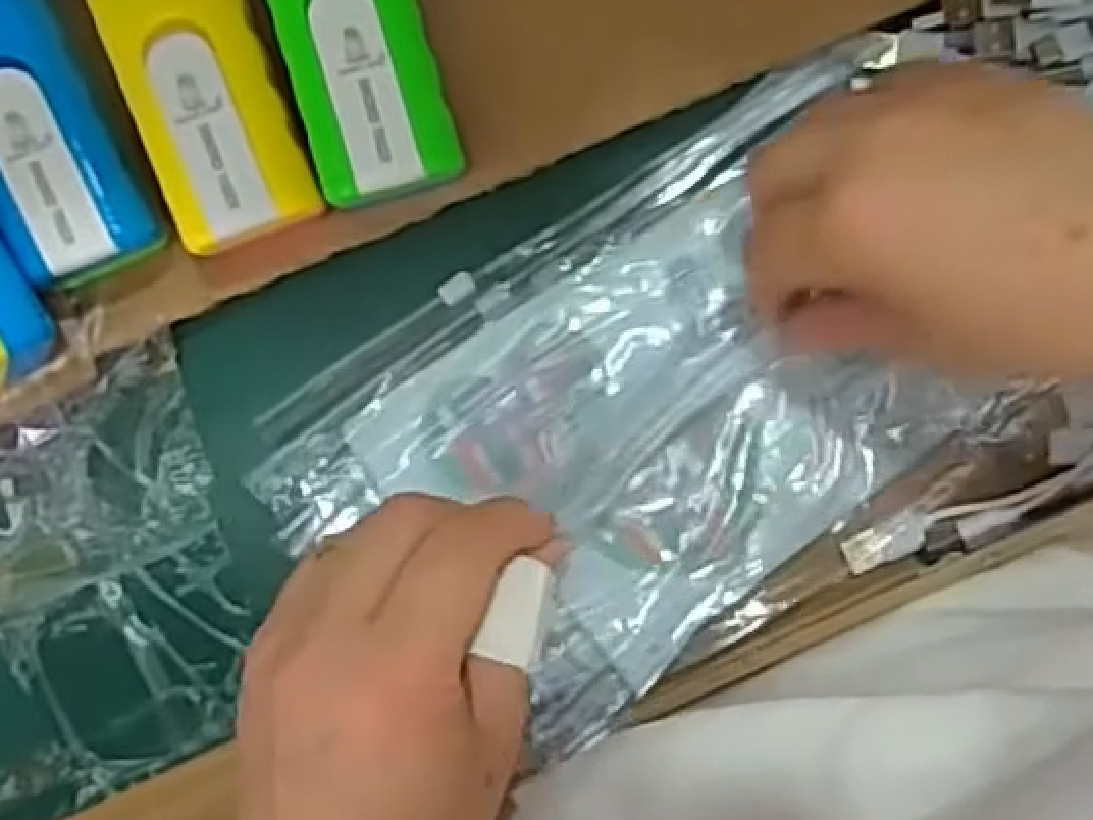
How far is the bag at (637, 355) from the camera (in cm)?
39.3
